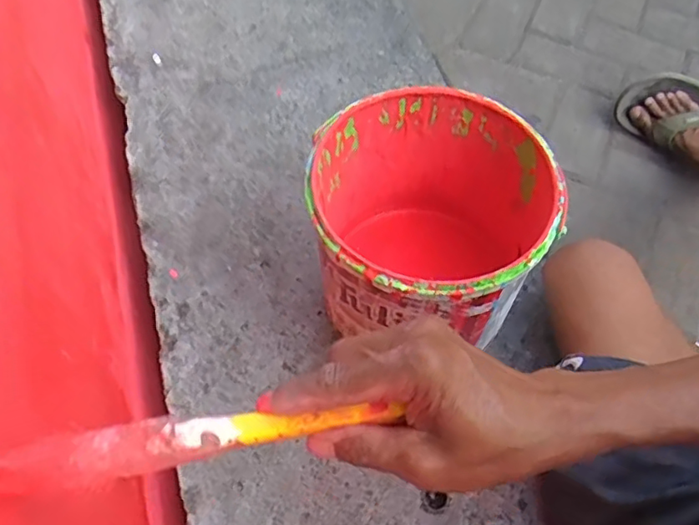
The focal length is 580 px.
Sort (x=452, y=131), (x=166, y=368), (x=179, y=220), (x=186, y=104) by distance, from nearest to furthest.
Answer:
(x=452, y=131) < (x=166, y=368) < (x=179, y=220) < (x=186, y=104)

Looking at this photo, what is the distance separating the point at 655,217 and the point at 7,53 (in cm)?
91.5

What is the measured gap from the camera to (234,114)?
2.344ft

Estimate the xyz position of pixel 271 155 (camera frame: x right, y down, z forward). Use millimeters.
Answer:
(-89, -125, 682)

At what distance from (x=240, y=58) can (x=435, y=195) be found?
0.355 meters

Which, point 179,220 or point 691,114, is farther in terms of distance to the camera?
point 691,114

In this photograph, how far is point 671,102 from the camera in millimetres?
949

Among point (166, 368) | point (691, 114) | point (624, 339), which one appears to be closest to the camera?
point (624, 339)

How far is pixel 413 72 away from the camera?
2.459ft

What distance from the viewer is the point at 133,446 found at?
0.240 metres

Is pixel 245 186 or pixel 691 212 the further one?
pixel 691 212

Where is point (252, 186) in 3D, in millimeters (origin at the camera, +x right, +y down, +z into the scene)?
(-106, -84, 654)

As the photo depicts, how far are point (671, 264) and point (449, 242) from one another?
0.509 m

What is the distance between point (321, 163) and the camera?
0.448 m

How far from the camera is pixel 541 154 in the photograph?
43.6 cm

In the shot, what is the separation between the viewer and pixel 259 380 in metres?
0.538

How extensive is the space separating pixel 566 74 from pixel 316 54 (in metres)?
0.599

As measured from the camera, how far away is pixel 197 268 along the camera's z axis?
0.602 metres

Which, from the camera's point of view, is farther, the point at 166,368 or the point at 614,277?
the point at 166,368

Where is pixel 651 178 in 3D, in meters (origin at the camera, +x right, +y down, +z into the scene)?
(0.535, -0.149, 0.974)

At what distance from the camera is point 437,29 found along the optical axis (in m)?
1.144

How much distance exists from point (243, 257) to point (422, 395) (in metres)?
0.397

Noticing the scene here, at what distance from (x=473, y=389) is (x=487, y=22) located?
114.4 cm
